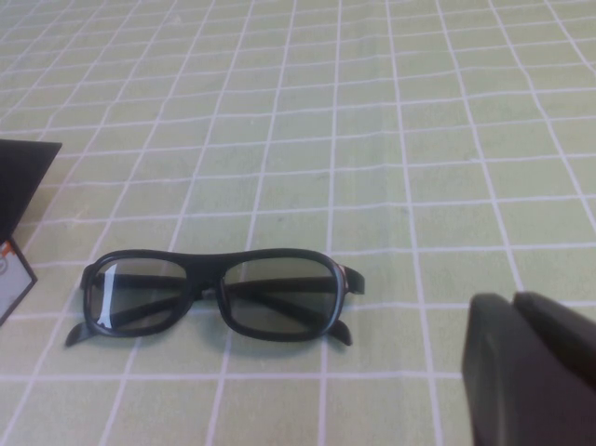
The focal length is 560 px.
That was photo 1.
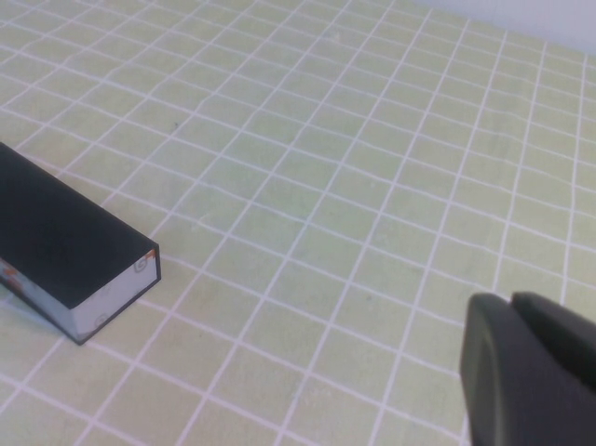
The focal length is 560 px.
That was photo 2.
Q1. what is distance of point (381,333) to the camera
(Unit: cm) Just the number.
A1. 39.1

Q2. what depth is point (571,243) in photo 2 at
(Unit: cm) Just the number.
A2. 46.9

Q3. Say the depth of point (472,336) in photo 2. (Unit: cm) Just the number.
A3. 11.4

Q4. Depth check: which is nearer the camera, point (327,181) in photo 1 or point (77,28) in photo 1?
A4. point (327,181) in photo 1

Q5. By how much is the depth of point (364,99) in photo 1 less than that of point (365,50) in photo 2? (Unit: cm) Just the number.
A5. 20.9

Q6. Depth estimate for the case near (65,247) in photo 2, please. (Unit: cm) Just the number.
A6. 37.0

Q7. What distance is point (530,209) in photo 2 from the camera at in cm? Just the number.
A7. 49.5

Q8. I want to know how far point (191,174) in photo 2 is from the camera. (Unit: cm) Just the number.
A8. 49.1

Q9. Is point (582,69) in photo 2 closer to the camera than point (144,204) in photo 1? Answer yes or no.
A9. No

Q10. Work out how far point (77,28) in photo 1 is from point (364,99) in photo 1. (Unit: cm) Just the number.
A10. 40.7

